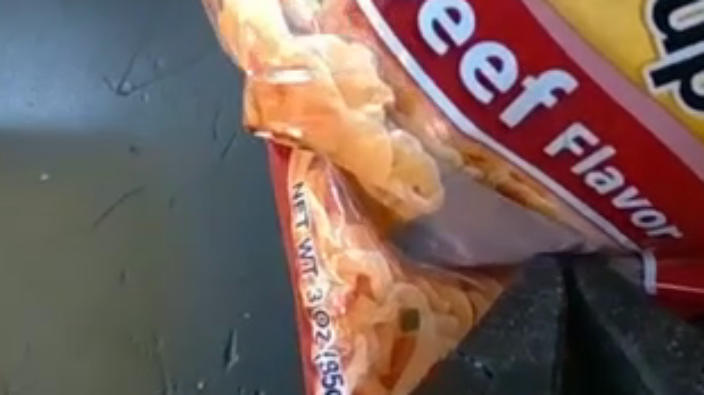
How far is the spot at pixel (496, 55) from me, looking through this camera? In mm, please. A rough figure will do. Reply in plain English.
The estimated depth of the spot at pixel (496, 55) from the camera is 84 millimeters.
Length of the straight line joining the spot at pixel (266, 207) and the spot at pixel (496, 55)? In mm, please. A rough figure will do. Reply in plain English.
The distance of the spot at pixel (266, 207) from the spot at pixel (496, 55) is about 64 millimeters.
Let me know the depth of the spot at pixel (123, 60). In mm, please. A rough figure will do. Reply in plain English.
The distance from the camera to the spot at pixel (123, 60) is 158 millimeters.
